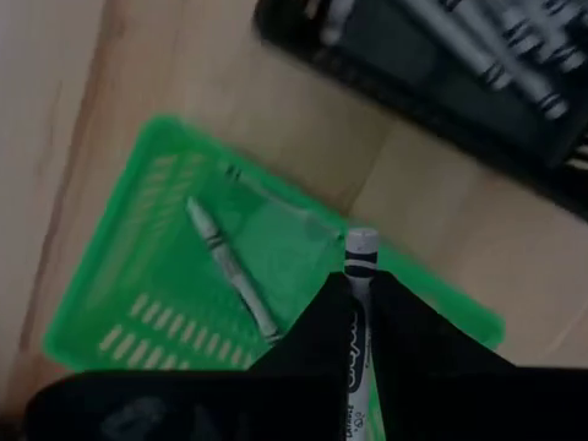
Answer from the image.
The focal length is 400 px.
Camera-wise, the point at (311,60) or the point at (233,272), which is closer? The point at (311,60)
Camera distance of the point at (203,99)? 18.8 cm
Camera-to-point at (83,74) range? 19.0 cm
Depth of the point at (468,316) from the viewer? 19.1 cm
distance from camera to the point at (177,188)? 19.7 cm
From this vantage point, how far off is the point at (528,66)? 16.7 cm
Q: distance between the point at (83,74) and the point at (203,99)? 5.6 cm
